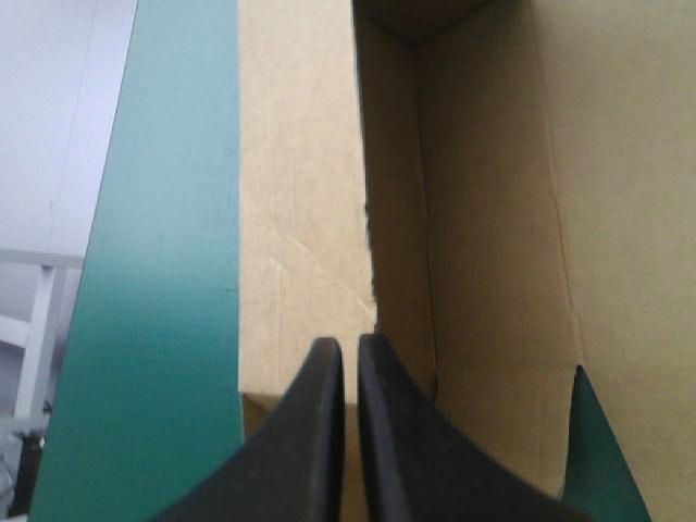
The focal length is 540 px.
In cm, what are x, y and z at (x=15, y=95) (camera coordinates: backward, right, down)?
(-226.8, -136.7, -58.2)

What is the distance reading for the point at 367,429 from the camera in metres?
0.097

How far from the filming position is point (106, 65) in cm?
219.8

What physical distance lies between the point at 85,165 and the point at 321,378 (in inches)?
91.77

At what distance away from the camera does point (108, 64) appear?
2.192m

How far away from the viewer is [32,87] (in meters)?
2.285

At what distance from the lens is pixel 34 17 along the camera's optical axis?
7.519 feet

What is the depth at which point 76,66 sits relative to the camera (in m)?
2.340

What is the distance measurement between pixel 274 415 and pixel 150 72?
615 millimetres

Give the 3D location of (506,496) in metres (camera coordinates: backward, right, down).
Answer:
(-0.062, 0.018, 0.030)

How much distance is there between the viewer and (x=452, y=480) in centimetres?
6.6

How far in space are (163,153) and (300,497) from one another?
0.572 meters

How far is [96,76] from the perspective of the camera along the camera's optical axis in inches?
87.31

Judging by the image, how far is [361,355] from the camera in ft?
0.347

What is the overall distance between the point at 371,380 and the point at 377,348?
13 mm

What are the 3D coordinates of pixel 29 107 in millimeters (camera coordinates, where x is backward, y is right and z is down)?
(-2282, -1316, -535)

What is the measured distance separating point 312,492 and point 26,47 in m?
2.705
